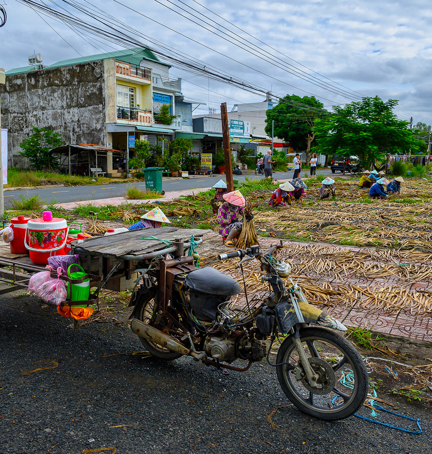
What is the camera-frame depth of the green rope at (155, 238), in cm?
346.7
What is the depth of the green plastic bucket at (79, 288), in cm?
335.7
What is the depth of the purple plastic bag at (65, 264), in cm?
335.9
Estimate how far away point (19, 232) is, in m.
4.20
